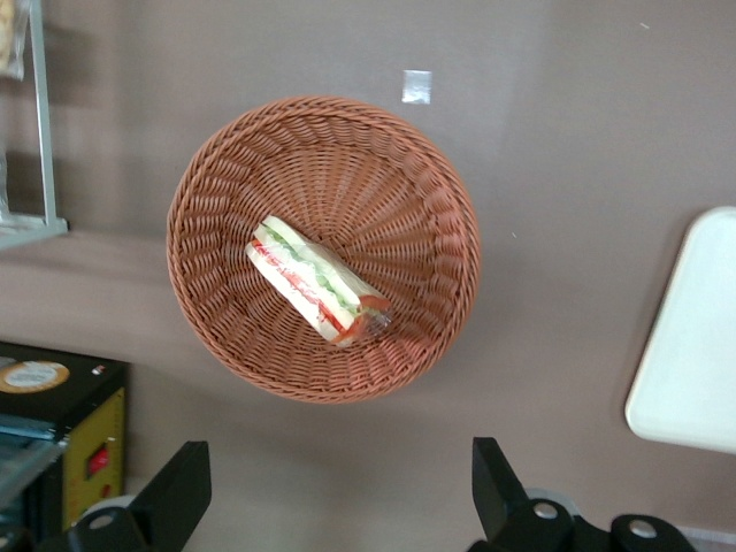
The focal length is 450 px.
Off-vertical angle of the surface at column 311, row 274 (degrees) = 47
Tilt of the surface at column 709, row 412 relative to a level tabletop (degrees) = 1
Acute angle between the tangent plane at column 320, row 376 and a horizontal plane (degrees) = 61
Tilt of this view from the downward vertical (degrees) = 14
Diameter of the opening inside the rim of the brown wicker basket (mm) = 274
